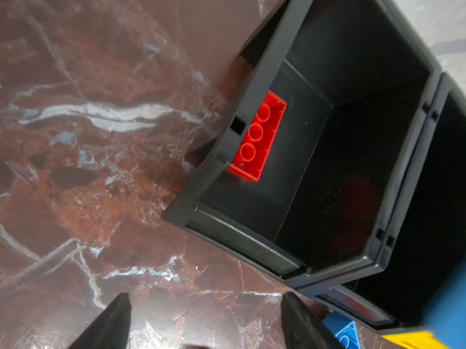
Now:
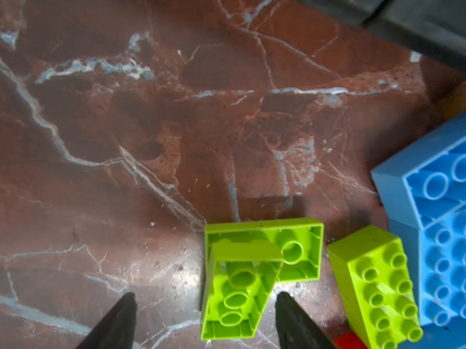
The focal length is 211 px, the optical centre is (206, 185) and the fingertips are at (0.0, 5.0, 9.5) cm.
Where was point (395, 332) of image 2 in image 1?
out of view
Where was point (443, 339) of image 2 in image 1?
out of view
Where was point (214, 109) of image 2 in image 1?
[209, 300]
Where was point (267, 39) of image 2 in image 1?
[244, 265]
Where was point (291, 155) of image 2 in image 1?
[248, 330]
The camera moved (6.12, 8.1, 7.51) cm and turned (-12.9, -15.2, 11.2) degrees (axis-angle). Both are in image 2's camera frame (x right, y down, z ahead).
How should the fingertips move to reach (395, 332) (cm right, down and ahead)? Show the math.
Match in image 1: out of view, so can't triangulate
Depth: about 12.5 cm
Right of the camera: about 11.3 cm
Down from the camera: about 8.2 cm
Offset = (right, down, depth) - fingertips = (11.3, 8.2, 12.5) - (0.0, 5.0, 9.5) = (11.3, 3.2, 3.0) cm
Would closing now pinch that exact spot? no
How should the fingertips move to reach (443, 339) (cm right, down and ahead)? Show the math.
Match in image 1: out of view, so can't triangulate
Depth: about 13.2 cm
Right of the camera: about 14.9 cm
Down from the camera: about 9.1 cm
Offset = (right, down, depth) - fingertips = (14.9, 9.1, 13.2) - (0.0, 5.0, 9.5) = (14.9, 4.1, 3.7) cm
Would closing now pinch that exact spot? no
